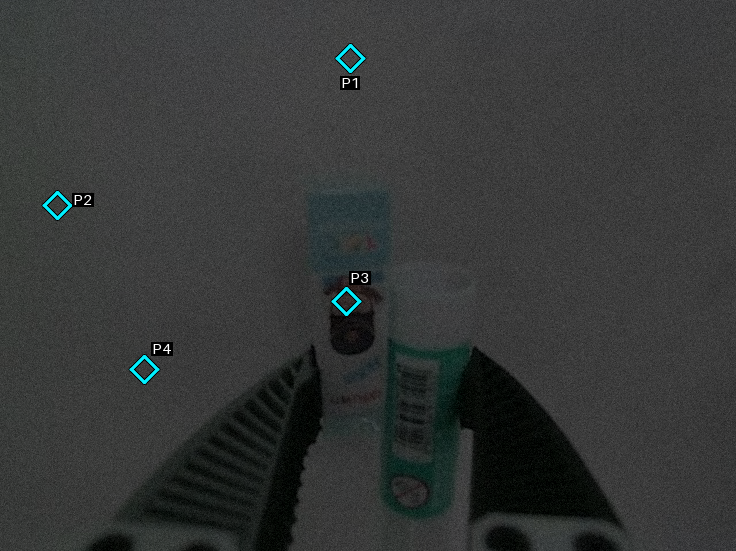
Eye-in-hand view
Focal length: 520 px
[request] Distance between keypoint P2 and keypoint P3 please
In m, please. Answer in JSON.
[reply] {"result_m": 0.089}
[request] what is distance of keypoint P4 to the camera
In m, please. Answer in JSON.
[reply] {"result_m": 0.164}
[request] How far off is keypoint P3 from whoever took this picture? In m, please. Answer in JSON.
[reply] {"result_m": 0.116}
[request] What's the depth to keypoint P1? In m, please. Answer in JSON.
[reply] {"result_m": 0.128}
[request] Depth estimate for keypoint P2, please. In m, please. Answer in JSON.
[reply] {"result_m": 0.143}
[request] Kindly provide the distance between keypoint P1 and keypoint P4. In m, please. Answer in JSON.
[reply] {"result_m": 0.112}
